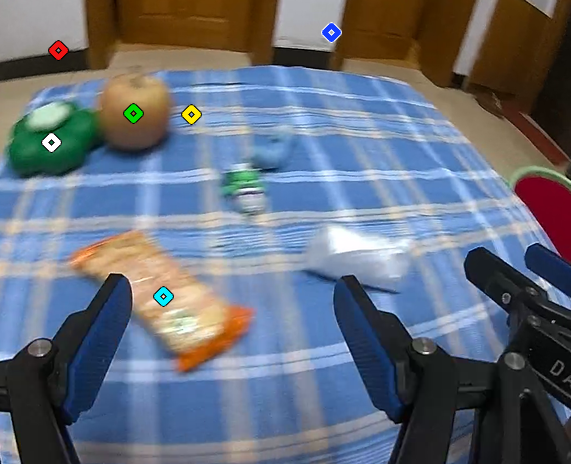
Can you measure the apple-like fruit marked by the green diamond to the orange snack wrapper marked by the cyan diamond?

5.8 inches

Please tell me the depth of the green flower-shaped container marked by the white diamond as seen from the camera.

8.4 inches

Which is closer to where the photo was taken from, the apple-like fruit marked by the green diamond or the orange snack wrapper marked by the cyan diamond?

the orange snack wrapper

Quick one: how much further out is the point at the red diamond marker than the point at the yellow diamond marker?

35.8 inches

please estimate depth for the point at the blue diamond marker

61.9 inches

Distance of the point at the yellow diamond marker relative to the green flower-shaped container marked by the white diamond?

5.5 inches

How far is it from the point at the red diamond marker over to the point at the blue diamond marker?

57.0 inches

